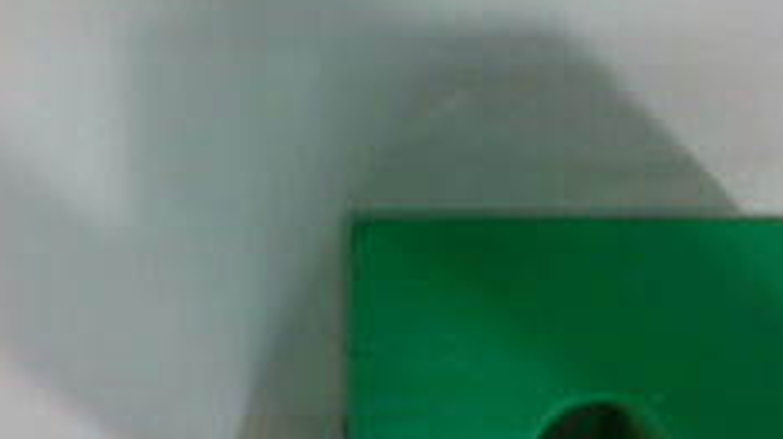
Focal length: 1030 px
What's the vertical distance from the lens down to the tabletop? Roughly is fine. 15 cm.
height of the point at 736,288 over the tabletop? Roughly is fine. 3 cm.
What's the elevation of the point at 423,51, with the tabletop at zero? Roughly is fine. 0 cm.
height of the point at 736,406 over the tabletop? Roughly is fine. 3 cm.
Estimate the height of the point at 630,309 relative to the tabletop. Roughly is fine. 3 cm.
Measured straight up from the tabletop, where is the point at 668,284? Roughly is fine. 3 cm.
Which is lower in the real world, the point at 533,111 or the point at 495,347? The point at 533,111.
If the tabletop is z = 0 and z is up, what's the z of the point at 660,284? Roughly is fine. 3 cm.
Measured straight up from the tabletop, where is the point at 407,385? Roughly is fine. 3 cm.
